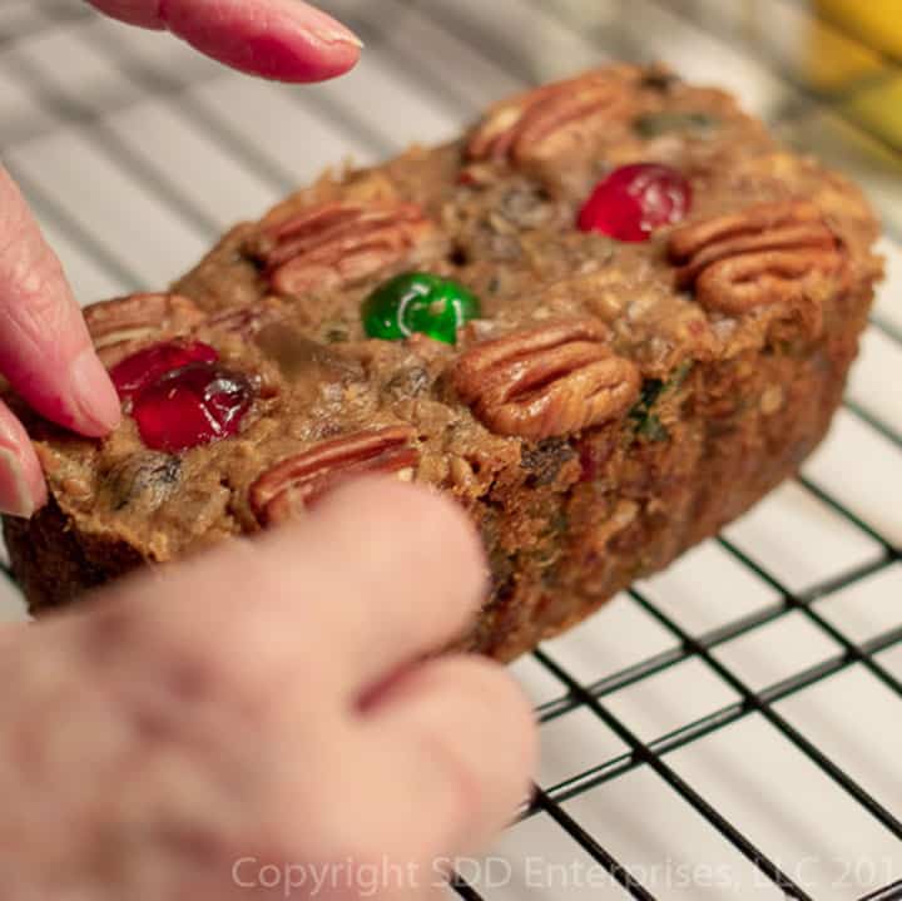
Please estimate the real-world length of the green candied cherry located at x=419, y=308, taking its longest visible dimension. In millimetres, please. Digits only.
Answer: 19
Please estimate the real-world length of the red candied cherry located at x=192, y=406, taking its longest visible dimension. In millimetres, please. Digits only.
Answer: 18
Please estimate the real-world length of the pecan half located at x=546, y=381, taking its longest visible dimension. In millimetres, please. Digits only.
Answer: 28
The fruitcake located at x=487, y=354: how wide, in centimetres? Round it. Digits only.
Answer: 8
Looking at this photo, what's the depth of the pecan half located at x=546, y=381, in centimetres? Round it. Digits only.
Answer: 39
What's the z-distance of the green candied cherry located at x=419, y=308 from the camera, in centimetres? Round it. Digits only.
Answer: 41
